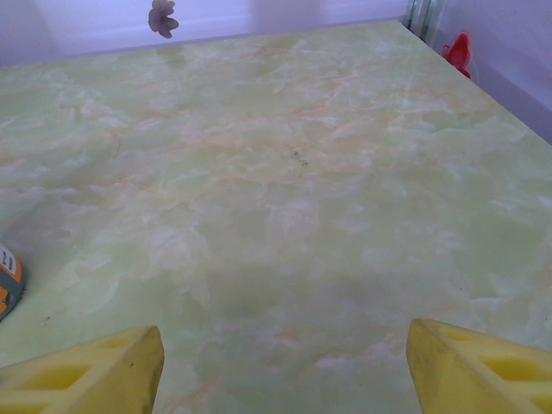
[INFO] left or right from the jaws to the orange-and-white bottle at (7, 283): Left.
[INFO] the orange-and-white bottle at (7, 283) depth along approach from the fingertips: 6.5 centimetres.
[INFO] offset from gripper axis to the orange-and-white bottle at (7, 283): 13.6 centimetres left, 3.1 centimetres down.
